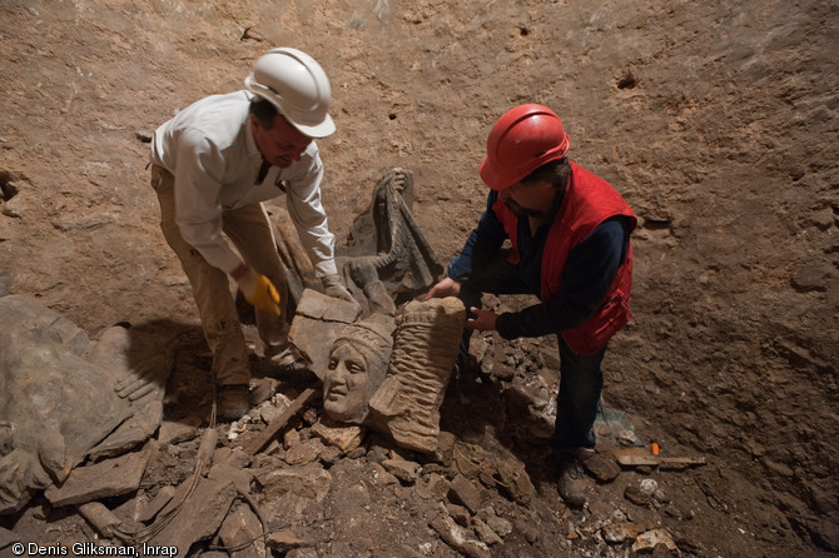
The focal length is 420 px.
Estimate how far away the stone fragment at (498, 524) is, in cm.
220.9
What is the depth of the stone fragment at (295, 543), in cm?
197.2
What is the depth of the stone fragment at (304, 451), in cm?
244.1
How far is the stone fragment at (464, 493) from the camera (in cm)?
229.9
